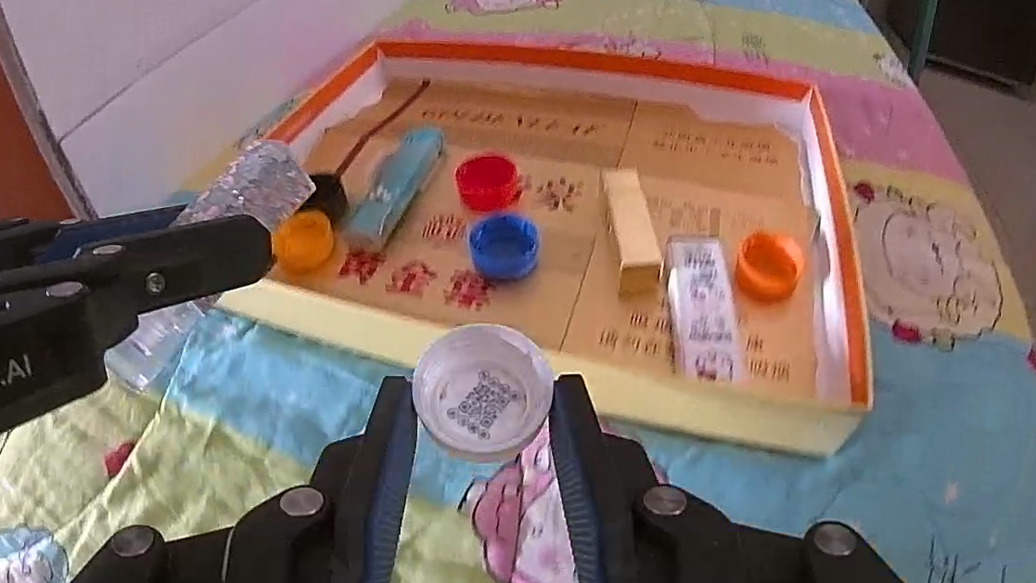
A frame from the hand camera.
Question: Would the white printed box near (703, 309) have to move rightward in the picture to reach its centre?
Answer: No.

Question: Should a centred tool travel away from or towards the left side of the frame to grab the orange-rimmed cardboard tray near (837, 215)?
Answer: Away from.

